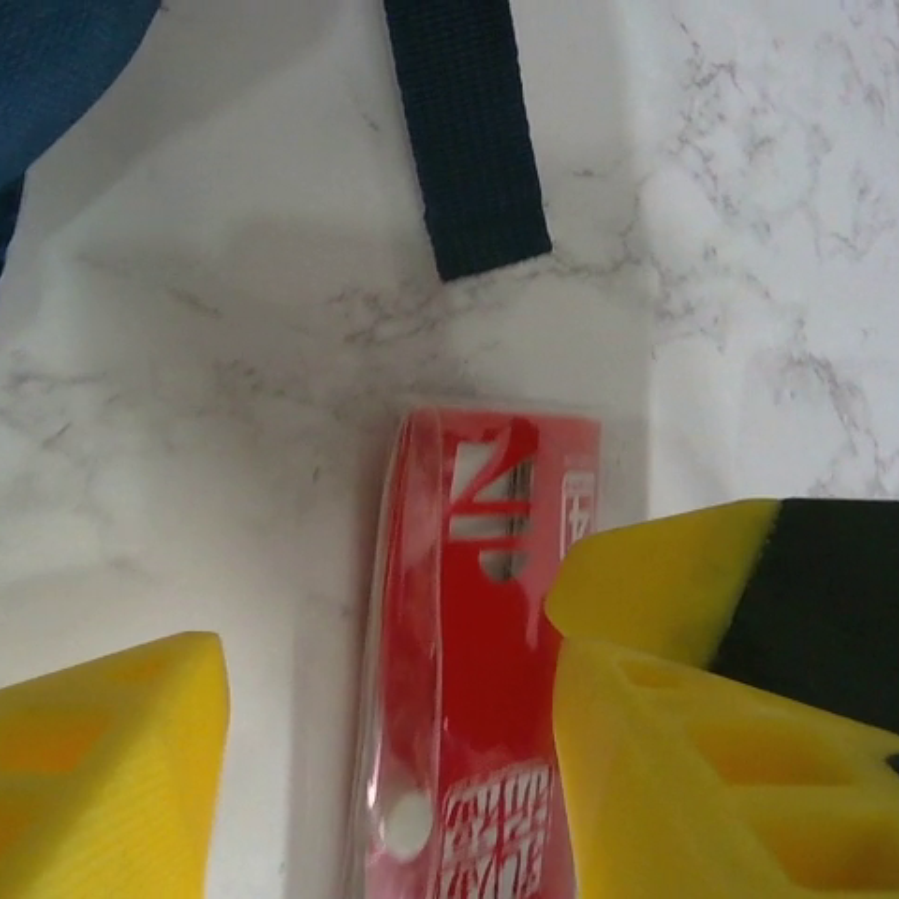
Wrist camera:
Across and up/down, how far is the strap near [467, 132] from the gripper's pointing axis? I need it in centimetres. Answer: Right by 1.4 centimetres, up by 5.5 centimetres
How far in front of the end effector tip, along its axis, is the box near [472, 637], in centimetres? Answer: ~5.2 centimetres
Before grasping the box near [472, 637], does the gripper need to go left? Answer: No
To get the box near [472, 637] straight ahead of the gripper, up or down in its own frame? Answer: Down
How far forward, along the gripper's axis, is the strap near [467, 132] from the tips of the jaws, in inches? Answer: ~3.6 inches
